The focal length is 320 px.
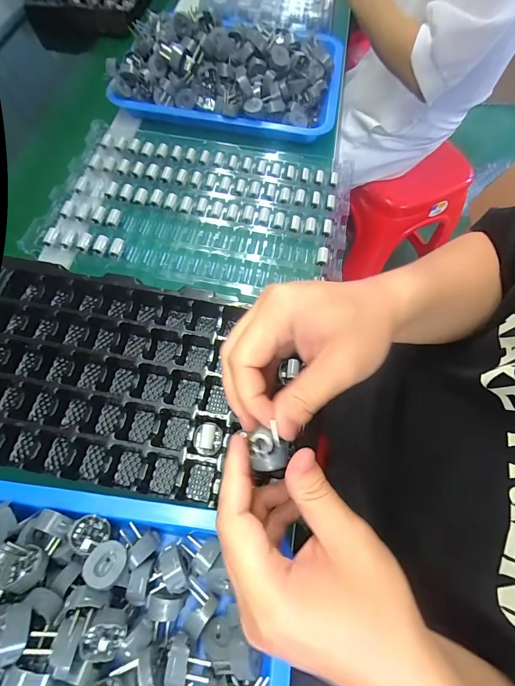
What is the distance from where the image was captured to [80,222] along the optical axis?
0.388 meters

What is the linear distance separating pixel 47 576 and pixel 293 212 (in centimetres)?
42.7

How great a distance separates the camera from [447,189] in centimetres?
80.9

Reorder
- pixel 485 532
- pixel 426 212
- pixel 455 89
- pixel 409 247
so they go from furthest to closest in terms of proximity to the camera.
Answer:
pixel 409 247, pixel 426 212, pixel 455 89, pixel 485 532

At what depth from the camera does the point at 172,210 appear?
1.303ft

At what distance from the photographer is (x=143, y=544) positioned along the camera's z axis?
247mm

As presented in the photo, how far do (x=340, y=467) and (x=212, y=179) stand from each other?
0.379m

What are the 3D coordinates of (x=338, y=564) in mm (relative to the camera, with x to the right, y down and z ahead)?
(41, 111, 160)

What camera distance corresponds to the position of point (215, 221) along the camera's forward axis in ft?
1.282

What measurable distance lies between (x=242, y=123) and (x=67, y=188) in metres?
0.252

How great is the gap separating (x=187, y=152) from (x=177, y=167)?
0.104 ft

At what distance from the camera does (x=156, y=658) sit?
21.9 cm

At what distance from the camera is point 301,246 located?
1.253 feet

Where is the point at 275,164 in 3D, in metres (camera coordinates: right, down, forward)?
(0.024, -0.242, 0.430)

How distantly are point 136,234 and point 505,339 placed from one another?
1.292ft

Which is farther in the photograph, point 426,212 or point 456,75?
point 426,212

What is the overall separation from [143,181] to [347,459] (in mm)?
414

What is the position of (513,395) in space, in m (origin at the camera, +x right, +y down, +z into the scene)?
(0.191, 0.039, 0.238)

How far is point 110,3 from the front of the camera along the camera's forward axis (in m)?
0.607

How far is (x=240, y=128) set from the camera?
0.459 m

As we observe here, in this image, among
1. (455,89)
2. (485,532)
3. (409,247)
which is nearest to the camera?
(485,532)

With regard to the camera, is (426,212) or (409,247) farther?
(409,247)

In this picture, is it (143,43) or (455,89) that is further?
(455,89)
